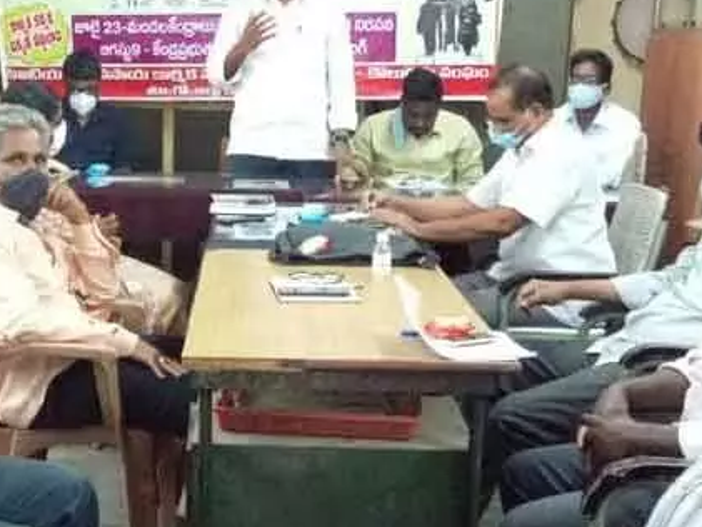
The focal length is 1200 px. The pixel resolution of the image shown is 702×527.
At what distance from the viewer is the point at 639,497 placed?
2143 mm

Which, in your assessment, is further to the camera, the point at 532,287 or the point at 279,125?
the point at 279,125

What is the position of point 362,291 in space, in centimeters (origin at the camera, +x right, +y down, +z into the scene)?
(3, 6, 287)

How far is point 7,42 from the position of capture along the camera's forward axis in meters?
5.69

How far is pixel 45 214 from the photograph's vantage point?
11.0ft

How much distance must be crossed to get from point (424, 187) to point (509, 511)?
2.32 metres

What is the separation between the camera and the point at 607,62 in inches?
213

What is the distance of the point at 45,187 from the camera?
306cm

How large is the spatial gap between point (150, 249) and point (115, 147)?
518mm

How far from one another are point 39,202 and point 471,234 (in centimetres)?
132

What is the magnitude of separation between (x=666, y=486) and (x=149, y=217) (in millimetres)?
2841

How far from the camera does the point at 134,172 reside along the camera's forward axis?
5.34 meters

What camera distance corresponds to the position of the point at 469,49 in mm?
5898

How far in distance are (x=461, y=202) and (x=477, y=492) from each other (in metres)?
1.73

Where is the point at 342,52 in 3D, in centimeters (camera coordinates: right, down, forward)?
(-4, -87, 491)

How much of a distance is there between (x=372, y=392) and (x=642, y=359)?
82cm

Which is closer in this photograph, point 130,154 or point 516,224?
point 516,224

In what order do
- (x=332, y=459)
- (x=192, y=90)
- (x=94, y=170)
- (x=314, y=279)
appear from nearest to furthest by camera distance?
(x=332, y=459), (x=314, y=279), (x=94, y=170), (x=192, y=90)

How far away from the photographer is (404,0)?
5.89 metres

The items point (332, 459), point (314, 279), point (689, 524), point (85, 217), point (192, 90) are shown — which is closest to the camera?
point (689, 524)

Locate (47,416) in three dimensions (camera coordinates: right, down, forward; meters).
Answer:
(-0.71, 0.36, 2.77)

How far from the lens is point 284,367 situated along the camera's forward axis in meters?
2.19
